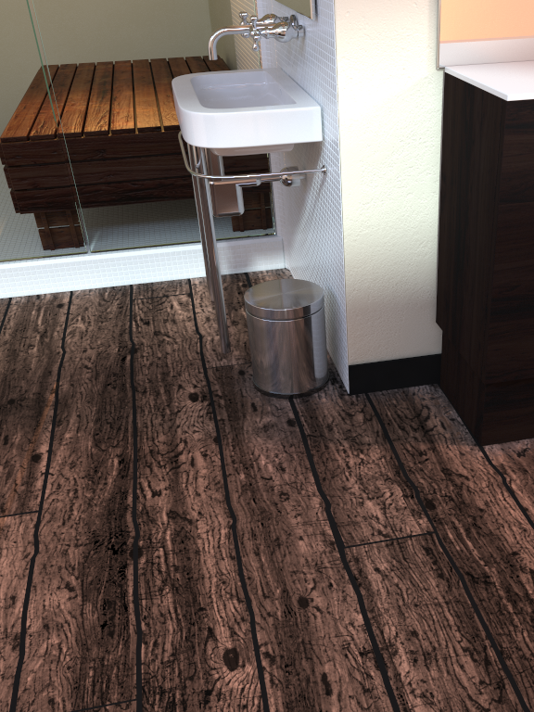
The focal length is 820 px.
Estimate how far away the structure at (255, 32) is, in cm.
214.3
